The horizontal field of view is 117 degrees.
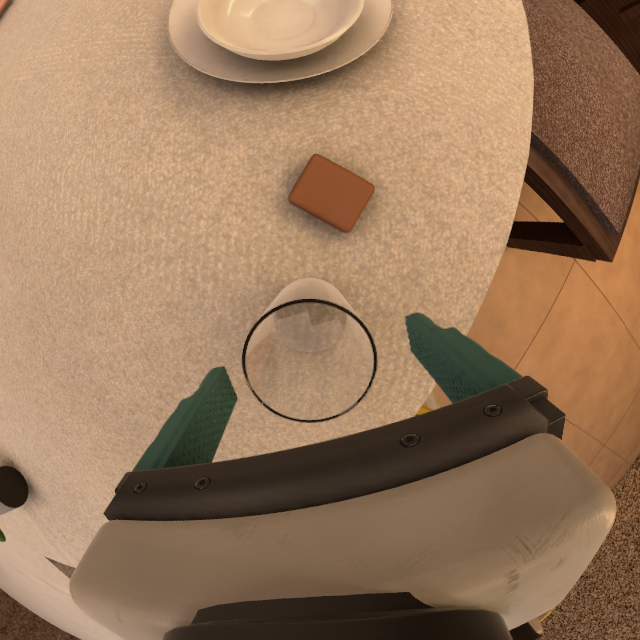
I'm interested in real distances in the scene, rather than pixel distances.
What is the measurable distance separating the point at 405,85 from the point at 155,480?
0.281 m

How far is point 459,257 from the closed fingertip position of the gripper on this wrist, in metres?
0.143

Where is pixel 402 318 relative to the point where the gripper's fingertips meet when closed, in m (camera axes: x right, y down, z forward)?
(0.067, -0.025, 0.060)

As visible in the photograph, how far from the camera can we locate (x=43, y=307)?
0.758 feet

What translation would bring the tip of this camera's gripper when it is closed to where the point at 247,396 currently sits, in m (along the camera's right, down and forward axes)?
(-0.061, 0.042, 0.075)

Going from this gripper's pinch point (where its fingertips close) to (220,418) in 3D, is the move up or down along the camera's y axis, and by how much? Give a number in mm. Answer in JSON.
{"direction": "down", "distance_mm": 28}

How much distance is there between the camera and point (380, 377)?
10.14 inches

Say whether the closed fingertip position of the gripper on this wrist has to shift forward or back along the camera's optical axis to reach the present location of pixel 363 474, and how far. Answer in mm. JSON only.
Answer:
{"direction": "back", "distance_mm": 126}

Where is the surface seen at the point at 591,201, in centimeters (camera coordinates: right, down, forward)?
(57.9, -25.3, 45.9)

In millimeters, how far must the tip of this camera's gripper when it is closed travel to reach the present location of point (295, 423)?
110

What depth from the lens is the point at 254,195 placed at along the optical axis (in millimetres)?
215

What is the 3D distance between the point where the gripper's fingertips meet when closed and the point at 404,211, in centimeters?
12.9

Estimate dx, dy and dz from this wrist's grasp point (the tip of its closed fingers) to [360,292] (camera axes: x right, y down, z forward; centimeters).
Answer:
(3.2, -4.5, 5.3)

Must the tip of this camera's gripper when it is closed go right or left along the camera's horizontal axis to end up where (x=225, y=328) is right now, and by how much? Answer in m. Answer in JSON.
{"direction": "left", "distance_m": 0.074}

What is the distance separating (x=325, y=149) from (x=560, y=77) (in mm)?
646

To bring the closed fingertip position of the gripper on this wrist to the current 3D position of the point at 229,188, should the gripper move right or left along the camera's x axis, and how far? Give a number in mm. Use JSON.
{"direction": "left", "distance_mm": 66}

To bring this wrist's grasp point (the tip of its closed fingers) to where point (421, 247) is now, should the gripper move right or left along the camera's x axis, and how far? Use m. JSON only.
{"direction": "right", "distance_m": 0.079}

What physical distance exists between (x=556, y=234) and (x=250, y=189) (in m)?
0.849

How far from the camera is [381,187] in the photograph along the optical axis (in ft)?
0.708

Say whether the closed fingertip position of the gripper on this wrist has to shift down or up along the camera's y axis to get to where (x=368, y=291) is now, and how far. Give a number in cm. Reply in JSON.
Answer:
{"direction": "up", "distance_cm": 4.5}
